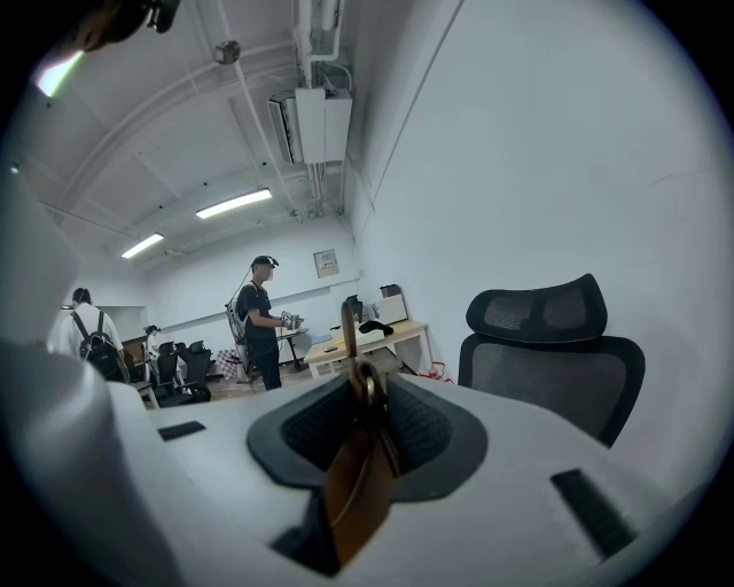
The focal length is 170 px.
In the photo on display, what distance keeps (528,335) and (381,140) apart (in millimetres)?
1726

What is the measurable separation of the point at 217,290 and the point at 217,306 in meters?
0.360

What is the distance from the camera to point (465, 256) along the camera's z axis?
2.601ft

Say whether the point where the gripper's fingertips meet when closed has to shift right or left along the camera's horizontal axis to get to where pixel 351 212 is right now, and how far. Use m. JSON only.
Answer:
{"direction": "left", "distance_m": 0.299}

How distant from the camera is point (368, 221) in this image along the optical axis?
2233 mm

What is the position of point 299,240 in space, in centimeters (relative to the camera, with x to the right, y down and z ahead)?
(-144.7, -108.2, 348.3)

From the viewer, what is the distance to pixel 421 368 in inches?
65.03

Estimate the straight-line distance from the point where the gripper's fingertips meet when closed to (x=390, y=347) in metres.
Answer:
2.901

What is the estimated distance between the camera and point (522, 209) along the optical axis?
1.461ft

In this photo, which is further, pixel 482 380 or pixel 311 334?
pixel 311 334

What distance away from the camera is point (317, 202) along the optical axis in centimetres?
307.4

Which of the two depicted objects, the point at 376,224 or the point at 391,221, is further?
the point at 376,224

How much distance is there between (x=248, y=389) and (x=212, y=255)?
3.015 meters

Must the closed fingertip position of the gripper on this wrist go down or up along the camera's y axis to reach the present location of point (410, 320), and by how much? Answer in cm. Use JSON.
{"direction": "down", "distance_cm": 23.3}

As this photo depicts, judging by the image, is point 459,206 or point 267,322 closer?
point 459,206

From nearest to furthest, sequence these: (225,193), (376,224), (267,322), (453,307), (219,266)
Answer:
1. (453,307)
2. (267,322)
3. (376,224)
4. (225,193)
5. (219,266)

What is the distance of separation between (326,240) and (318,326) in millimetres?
1819

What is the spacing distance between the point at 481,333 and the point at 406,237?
107.4cm

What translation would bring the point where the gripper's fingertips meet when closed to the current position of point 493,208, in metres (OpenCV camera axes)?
(0.500, -0.379, 0.452)

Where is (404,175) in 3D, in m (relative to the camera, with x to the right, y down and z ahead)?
(0.263, -0.836, 1.116)

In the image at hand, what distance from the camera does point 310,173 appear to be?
2.320m

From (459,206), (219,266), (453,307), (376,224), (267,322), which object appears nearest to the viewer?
(459,206)

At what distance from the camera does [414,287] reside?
142.3cm

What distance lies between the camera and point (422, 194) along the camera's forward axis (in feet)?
3.241

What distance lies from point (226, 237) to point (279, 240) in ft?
4.356

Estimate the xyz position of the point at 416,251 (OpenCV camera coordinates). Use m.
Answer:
(0.363, -0.293, 1.250)

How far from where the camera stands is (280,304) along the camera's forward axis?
11.118ft
